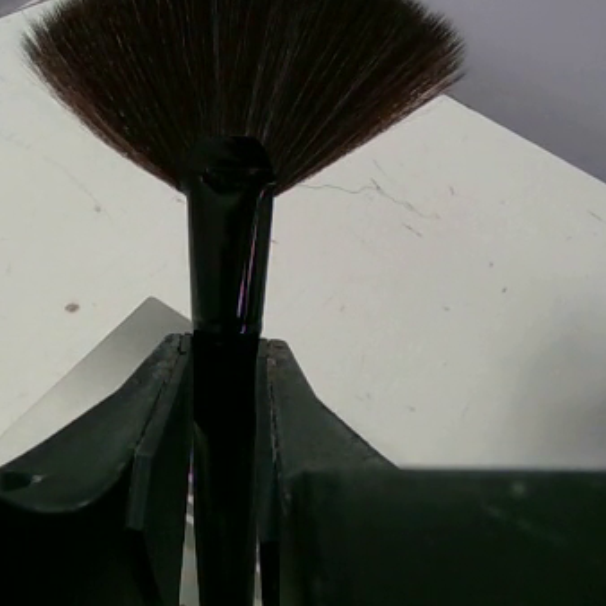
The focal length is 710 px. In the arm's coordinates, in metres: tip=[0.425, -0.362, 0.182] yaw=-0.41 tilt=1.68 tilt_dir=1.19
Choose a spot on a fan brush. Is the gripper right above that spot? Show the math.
Fan brush: pixel (241, 54)
Going straight down, the gripper lands at: (226, 354)
Offset right in the image ~ -0.010 m (as if seen from straight overhead; perspective puts the point's pixel right of the landing spot)
Offset up in the image ~ 0.026 m
Image right, in the arm's axes = (cos(yaw), sin(yaw)) = (cos(-0.41), sin(-0.41)) = (0.917, -0.399)
Image up, in the arm's axes = (-sin(yaw), cos(yaw)) = (0.399, 0.917)
Move = offset right * image right + offset up * image up = -0.010 * (0.917, -0.399) + 0.026 * (0.399, 0.917) = (0.001, 0.028) m
Goal = tip + move = (0.425, -0.362) + (0.001, 0.028) = (0.426, -0.334) m
Distance to move = sqrt(0.001**2 + 0.028**2) = 0.028 m
Lined up (within 0.02 m)? 0.028 >= 0.02, so no
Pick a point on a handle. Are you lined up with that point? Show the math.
Handle: pixel (226, 379)
Going straight down, the gripper lands at: (226, 354)
Offset right in the image ~ -0.001 m
Offset up in the image ~ -0.012 m
Image right, in the arm's axes = (cos(yaw), sin(yaw)) = (cos(-0.41), sin(-0.41)) = (0.917, -0.399)
Image up, in the arm's axes = (-sin(yaw), cos(yaw)) = (0.399, 0.917)
Move = offset right * image right + offset up * image up = -0.001 * (0.917, -0.399) + (-0.012) * (0.399, 0.917) = (-0.006, -0.011) m
Goal = tip + move = (0.425, -0.362) + (-0.006, -0.011) = (0.419, -0.373) m
Distance to move = sqrt((-0.006)**2 + (-0.011)**2) = 0.013 m
Lined up (within 0.02 m)? 0.013 < 0.02, so yes
